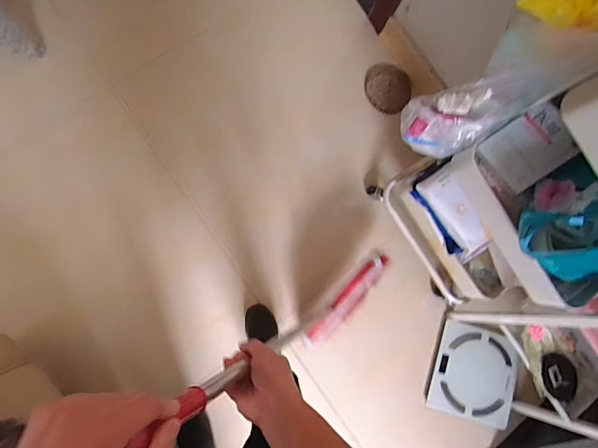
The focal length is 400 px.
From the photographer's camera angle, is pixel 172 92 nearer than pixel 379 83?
Yes

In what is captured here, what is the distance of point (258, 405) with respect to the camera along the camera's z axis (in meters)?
0.43

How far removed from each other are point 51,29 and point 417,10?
1019 millimetres

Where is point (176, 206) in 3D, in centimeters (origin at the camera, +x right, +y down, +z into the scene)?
(-34.3, -4.8, 113.3)

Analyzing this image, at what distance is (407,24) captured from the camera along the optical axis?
3.740ft

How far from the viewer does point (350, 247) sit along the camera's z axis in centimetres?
119.3

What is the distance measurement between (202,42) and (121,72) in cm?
24.2

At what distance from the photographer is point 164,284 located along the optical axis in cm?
111.3

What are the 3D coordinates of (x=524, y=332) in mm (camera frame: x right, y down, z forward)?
(553, 267, 988)

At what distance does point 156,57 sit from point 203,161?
0.31 metres

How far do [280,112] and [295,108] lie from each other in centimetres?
4.4

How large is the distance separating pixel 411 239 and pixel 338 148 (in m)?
0.34

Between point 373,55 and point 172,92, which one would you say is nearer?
point 172,92

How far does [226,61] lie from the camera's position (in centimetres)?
113.5

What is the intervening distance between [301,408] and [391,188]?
0.84 metres

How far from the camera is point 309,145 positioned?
1.16 metres

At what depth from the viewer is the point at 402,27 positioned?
3.816 feet

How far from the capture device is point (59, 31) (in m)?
1.13

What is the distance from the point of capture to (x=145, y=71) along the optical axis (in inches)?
44.04

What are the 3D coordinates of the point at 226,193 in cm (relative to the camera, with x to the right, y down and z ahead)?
(-20.5, -8.7, 114.7)
